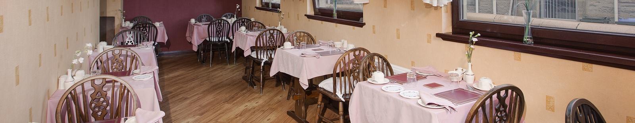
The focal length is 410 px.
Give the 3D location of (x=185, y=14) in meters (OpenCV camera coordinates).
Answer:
(-2.59, -0.93, 8.07)

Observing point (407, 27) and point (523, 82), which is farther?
point (407, 27)

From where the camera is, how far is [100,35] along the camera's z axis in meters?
6.07

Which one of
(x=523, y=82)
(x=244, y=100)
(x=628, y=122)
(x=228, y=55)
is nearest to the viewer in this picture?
(x=628, y=122)

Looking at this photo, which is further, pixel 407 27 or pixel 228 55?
pixel 228 55

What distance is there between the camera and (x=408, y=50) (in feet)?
11.1

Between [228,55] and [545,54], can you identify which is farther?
[228,55]

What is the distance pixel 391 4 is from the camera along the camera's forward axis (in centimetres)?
350

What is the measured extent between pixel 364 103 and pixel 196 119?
1.89 meters

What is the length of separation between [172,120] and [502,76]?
276cm

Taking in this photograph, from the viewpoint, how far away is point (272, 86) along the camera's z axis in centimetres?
509

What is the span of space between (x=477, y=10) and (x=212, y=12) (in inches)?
254

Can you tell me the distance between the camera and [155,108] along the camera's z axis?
99.4 inches

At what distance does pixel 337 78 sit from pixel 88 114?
181 cm

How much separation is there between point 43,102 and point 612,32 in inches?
119

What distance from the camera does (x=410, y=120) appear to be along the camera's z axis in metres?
2.09

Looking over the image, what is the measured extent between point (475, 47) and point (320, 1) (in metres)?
2.64

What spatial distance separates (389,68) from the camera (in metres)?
3.03

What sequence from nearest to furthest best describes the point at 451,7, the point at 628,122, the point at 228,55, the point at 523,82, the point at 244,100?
the point at 628,122, the point at 523,82, the point at 451,7, the point at 244,100, the point at 228,55

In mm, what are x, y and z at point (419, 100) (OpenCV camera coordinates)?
(517, 200, 2084)

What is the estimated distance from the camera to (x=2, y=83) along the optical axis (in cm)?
162

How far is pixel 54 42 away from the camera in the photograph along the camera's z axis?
8.16 feet

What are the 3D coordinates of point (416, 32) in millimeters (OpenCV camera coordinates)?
(779, -226, 3244)
